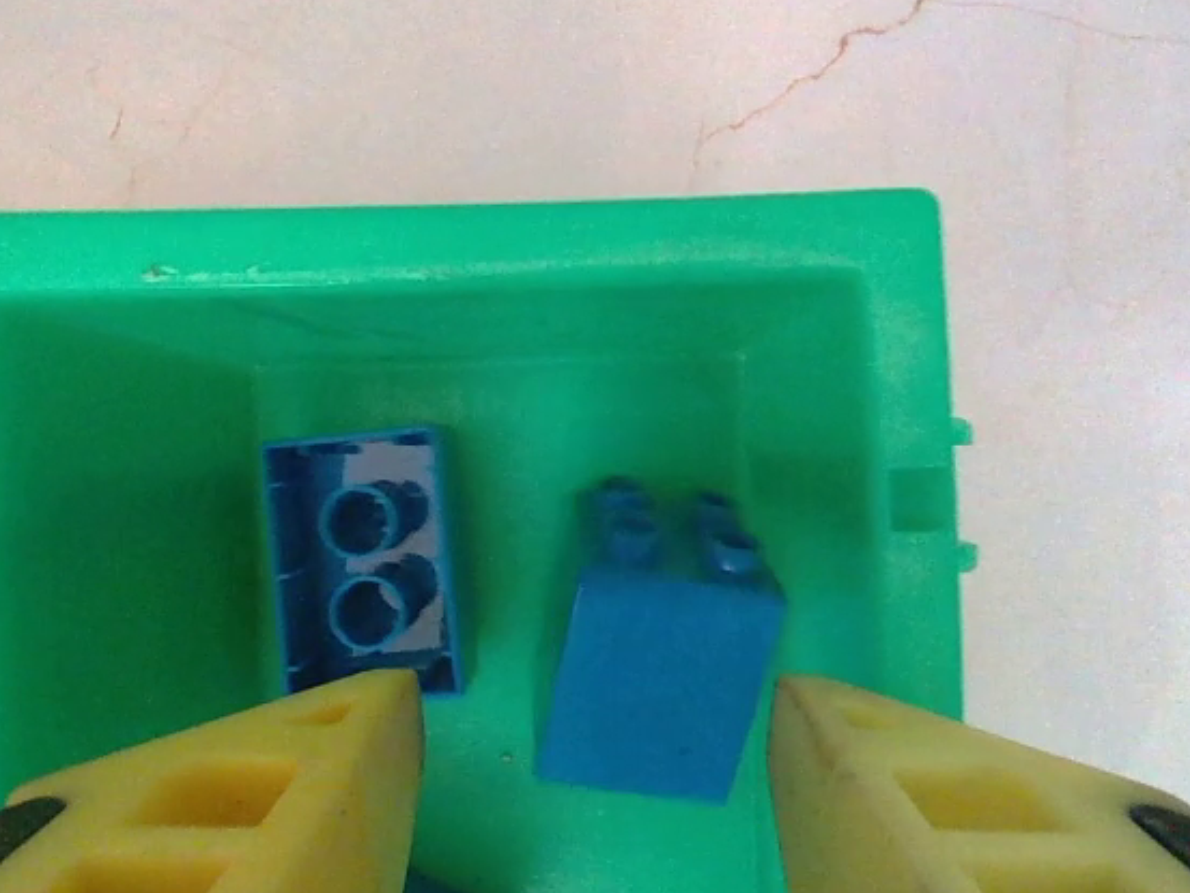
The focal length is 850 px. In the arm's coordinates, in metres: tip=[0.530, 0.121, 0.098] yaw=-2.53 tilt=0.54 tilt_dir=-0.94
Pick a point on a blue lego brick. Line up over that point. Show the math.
Blue lego brick: at (672, 631)
Where the gripper would land: (599, 647)
Offset right in the picture ≈ 0.012 m
Offset up in the picture ≈ 0.003 m
Picture right, in the arm's axes = (cos(yaw), sin(yaw)) = (cos(-2.53), sin(-2.53)) = (-0.819, -0.574)
Picture up, in the arm's axes = (-sin(yaw), cos(yaw)) = (0.574, -0.819)
Move = offset right · picture right + offset up · picture up = 0.012 · (-0.819, -0.574) + 0.003 · (0.574, -0.819) = (-0.008, -0.009) m
Target = tip + move = (0.530, 0.121) + (-0.008, -0.009) = (0.522, 0.112) m
Distance to move = √((-0.008)² + (-0.009)²) = 0.012 m
Lined up before moving (within 0.02 m)? 0.012 < 0.02, so yes
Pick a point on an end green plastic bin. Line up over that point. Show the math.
End green plastic bin: at (104, 366)
Where the gripper would land: (599, 647)
Offset right in the picture ≈ -0.069 m
Offset up in the picture ≈ 0.041 m
Picture right, in the arm's axes = (cos(yaw), sin(yaw)) = (cos(-2.53), sin(-2.53)) = (-0.819, -0.574)
Picture up, in the arm's axes = (-sin(yaw), cos(yaw)) = (0.574, -0.819)
Move = offset right · picture right + offset up · picture up = -0.069 · (-0.819, -0.574) + 0.041 · (0.574, -0.819) = (0.080, 0.006) m
Target = tip + move = (0.530, 0.121) + (0.080, 0.006) = (0.610, 0.127) m
Distance to move = √(0.080² + 0.006²) = 0.080 m
Lined up before moving (within 0.02 m)? 0.080 ≥ 0.02, so no
